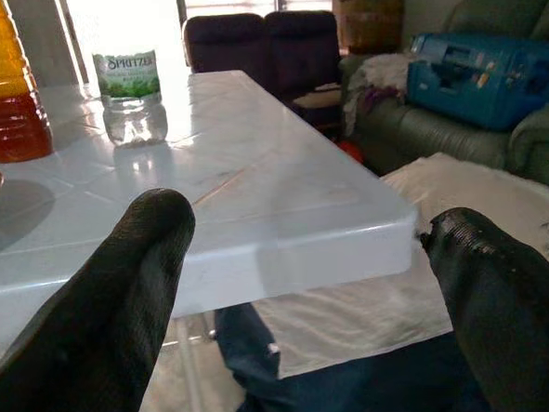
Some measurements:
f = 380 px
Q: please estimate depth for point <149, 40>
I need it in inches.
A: approximately 14.0 in
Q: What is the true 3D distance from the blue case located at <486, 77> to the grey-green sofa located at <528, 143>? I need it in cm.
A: approximately 25.9 cm
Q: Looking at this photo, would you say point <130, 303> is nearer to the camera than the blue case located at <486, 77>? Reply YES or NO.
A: YES
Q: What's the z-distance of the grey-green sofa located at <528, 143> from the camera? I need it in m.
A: approximately 0.997 m
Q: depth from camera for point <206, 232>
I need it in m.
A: approximately 0.237 m
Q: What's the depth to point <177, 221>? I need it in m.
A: approximately 0.089 m
